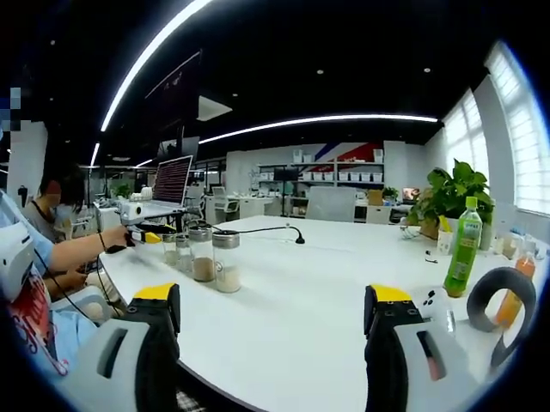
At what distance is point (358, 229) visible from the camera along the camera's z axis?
0.938 m

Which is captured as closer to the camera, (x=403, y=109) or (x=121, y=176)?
(x=403, y=109)

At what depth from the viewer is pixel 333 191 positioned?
1640 millimetres

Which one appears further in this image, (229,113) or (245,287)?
(229,113)

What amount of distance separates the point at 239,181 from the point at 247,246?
5.544 meters

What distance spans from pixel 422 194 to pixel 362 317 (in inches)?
32.34

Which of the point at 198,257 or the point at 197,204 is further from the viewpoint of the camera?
the point at 197,204

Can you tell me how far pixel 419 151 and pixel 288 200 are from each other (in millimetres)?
4382

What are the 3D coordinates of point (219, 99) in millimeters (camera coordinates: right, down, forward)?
(-988, -1944, 2793)

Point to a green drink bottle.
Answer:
(464, 245)

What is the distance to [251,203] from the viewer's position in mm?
3914

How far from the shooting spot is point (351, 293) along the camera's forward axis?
1.070ft

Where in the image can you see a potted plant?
(451, 197)

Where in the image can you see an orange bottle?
[512, 298]

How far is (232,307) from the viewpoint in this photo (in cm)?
28.4

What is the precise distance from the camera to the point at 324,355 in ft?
0.554

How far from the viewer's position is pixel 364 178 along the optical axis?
466.9 cm

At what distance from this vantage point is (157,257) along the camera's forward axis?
0.471 metres

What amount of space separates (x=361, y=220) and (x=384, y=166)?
2.435 m

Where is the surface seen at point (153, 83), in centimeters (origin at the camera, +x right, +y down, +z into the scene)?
(-190.9, -193.7, 190.0)
